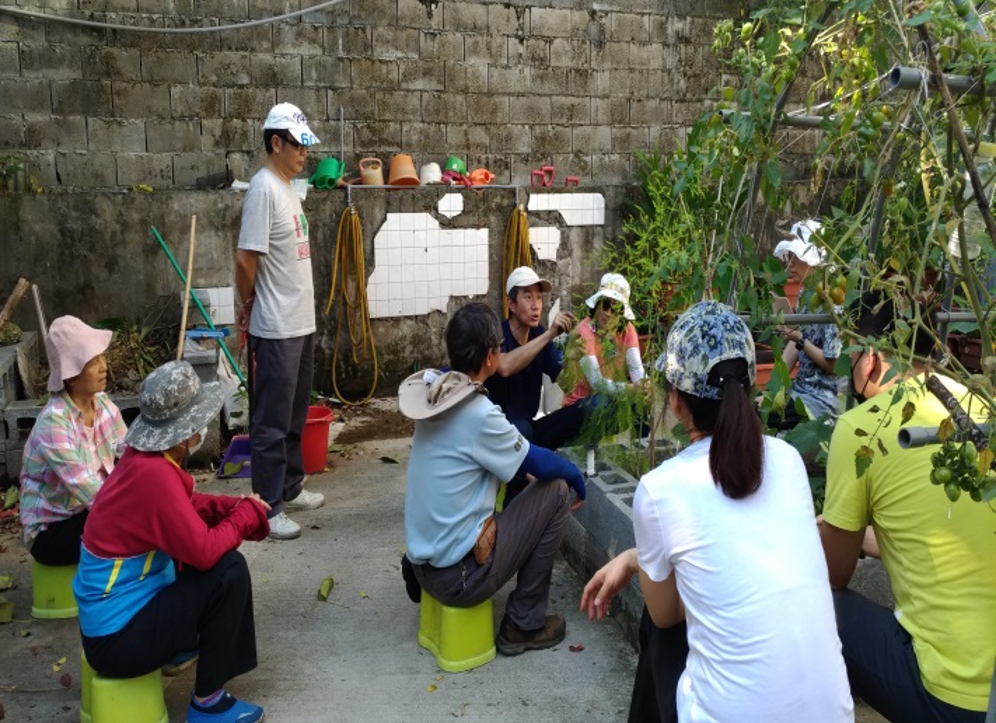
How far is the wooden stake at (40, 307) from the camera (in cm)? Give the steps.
Endpoints: (32, 283), (45, 338)
Actual size ≈ 33.7 cm
Size in the image = sqrt((45 - 32)^2 + (338 - 283)^2) = 57 px
Focal length ≈ 1010 px
Distance from the camera = focal length * actual size / size in the image = 1010 * 33.7 / 57 = 597.1 cm
